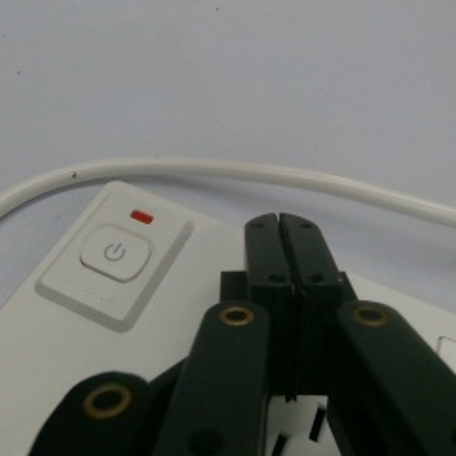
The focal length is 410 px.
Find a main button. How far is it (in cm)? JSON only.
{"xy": [116, 251], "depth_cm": 11.3}
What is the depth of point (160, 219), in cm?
12.2
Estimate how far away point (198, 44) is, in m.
0.221
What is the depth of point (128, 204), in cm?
12.4
